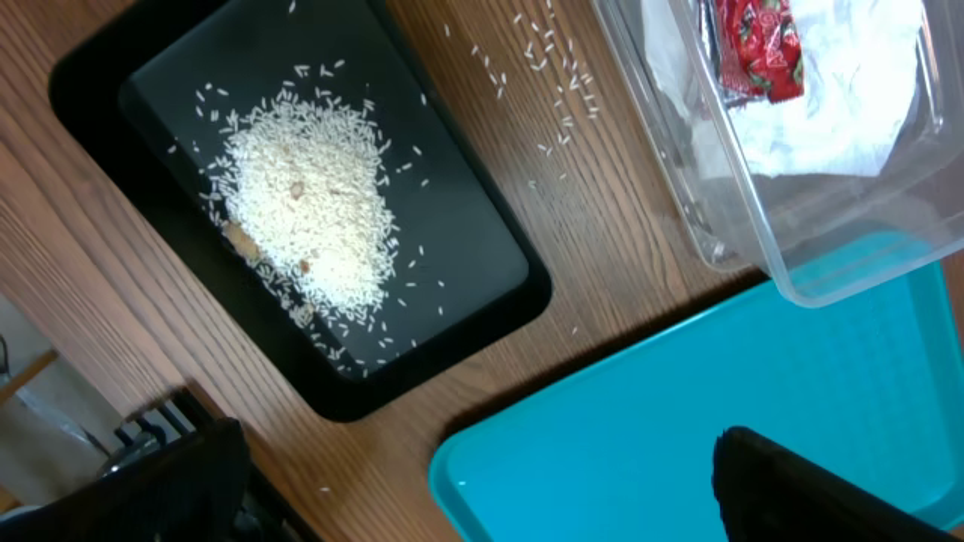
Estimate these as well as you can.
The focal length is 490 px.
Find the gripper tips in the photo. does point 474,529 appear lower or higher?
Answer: Lower
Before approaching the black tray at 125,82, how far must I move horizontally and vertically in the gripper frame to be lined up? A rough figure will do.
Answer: 22 centimeters to the left, 5 centimeters up
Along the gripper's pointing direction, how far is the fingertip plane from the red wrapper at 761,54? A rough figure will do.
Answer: 23 centimeters
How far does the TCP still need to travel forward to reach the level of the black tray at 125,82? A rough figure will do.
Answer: 25 centimeters
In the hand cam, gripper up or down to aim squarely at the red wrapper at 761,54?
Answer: Up
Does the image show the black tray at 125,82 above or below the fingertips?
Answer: Above
